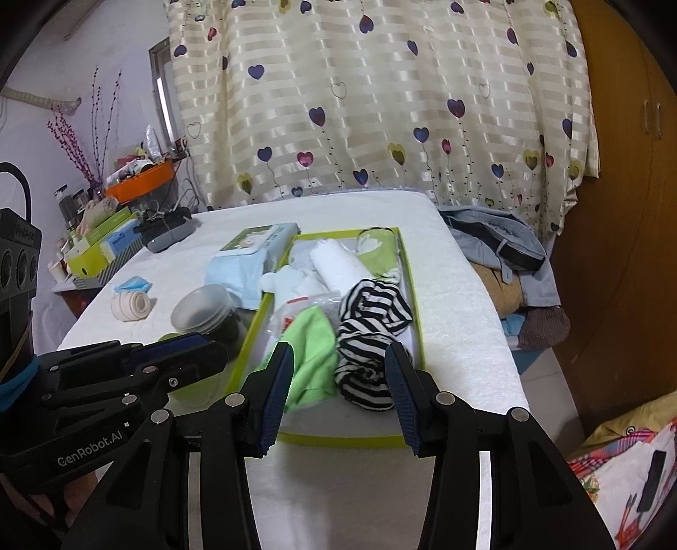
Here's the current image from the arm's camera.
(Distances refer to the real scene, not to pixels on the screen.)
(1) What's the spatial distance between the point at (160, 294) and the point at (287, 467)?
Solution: 36.6 cm
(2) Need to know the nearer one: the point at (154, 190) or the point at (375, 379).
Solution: the point at (375, 379)
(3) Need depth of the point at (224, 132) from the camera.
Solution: 64.0 cm
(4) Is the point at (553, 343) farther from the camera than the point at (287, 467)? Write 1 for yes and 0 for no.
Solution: 1
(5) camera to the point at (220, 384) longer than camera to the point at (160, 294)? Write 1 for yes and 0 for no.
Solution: 0
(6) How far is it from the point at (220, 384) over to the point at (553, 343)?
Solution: 77.0 cm
